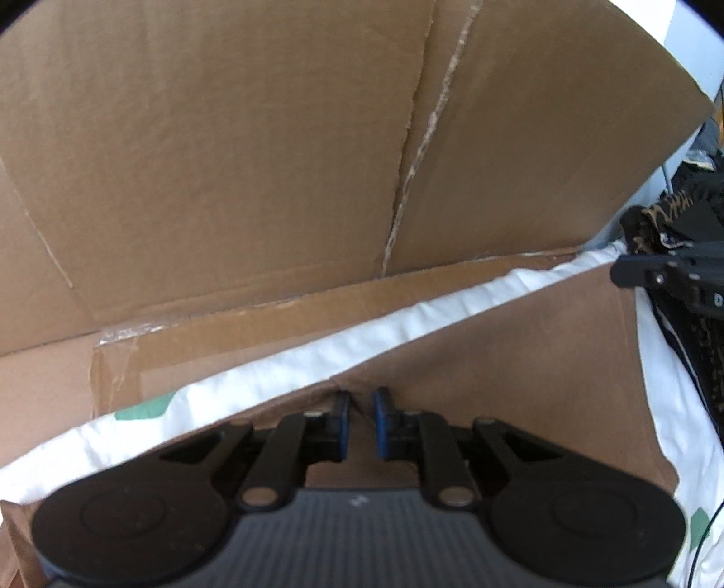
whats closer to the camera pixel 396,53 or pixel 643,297 Pixel 396,53 sits closer.
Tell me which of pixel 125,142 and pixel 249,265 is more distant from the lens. The more distant is pixel 249,265.
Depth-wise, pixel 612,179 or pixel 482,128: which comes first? Pixel 482,128 is the nearer one.
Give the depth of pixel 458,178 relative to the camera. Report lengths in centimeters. It's 18.0 cm away.
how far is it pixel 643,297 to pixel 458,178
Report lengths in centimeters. It's about 21.7 cm.
